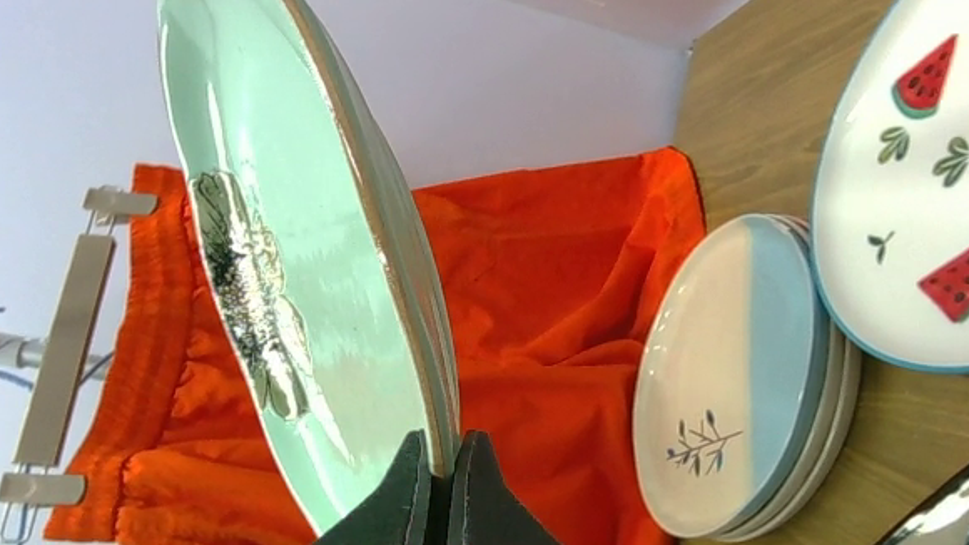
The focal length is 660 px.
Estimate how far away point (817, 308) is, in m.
0.328
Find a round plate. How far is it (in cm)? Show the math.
Pixel: (730, 378)
Edge pixels: (688, 535), (773, 220)
Apparent size = sqrt((773 - 688)**2 + (535 - 220)**2) = 326 px
True size ~ 19.6 cm
Depth = focal length * true size / apparent size = 660 * 19.6 / 326 = 39.7 cm
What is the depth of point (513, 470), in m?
0.511
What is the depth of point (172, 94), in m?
0.216
